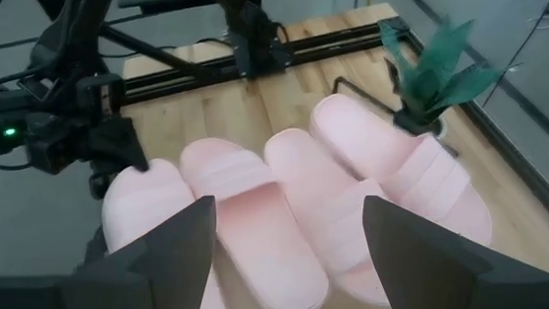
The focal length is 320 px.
(1) Camera distance of point 354,146?
Solution: around 0.407 m
(2) Camera distance of point 316,156?
Solution: around 0.416 m
(3) Camera distance of point 165,168?
Solution: around 0.397 m
(4) Camera distance of point 416,169?
Solution: around 0.358 m
